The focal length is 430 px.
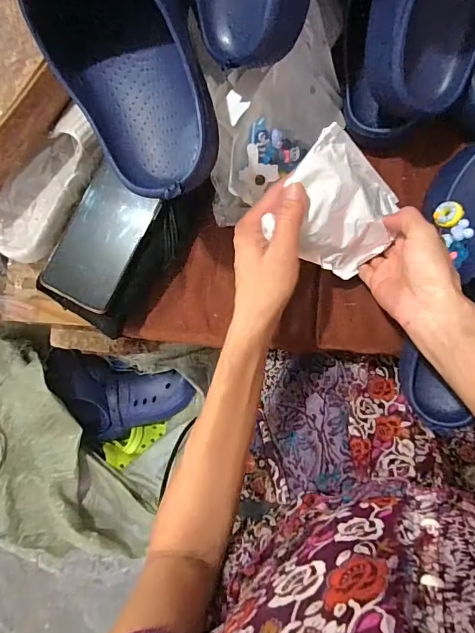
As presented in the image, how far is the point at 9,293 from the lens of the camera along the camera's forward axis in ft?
1.765

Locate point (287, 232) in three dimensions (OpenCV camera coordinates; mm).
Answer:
(38, -66, 321)

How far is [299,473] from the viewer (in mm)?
473

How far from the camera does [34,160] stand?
0.437 meters

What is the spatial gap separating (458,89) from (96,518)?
1.116m

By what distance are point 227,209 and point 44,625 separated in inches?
58.84

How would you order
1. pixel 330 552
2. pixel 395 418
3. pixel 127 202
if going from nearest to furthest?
pixel 330 552 < pixel 127 202 < pixel 395 418

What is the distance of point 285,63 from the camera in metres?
0.371

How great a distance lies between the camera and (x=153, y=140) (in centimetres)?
33.1

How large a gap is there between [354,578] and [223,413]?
14.8 cm

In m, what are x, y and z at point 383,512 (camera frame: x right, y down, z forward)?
(0.107, 0.140, 0.320)

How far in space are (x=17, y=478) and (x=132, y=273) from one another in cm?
79.4

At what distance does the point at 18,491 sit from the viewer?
3.358 ft

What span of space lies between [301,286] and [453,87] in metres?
0.230

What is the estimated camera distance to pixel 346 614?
0.235 metres

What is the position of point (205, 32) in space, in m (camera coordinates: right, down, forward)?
(-0.026, -0.234, 0.331)

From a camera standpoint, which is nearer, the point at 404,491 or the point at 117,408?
the point at 404,491

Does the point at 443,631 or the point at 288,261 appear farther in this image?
the point at 288,261

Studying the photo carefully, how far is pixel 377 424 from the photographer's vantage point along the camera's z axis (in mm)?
494

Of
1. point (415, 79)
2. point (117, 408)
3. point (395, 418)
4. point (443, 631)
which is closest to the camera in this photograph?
point (443, 631)

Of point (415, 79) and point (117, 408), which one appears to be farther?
point (117, 408)

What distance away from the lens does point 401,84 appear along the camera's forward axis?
327 millimetres

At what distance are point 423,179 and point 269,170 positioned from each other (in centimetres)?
16.5
